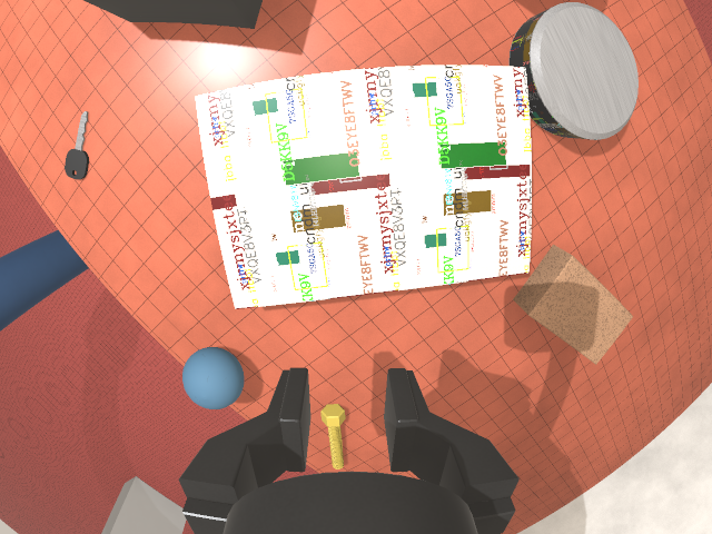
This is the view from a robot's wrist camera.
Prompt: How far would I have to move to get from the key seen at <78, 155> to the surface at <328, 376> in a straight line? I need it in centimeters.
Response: Approx. 23.5 cm.

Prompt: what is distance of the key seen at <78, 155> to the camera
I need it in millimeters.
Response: Approx. 189 mm.

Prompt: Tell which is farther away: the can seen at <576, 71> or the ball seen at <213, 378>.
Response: The ball.

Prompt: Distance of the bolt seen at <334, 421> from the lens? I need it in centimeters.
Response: Approx. 25.3 cm.

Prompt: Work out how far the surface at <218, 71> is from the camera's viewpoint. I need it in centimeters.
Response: Approx. 18.4 cm.

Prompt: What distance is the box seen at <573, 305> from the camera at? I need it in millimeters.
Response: Approx. 220 mm.

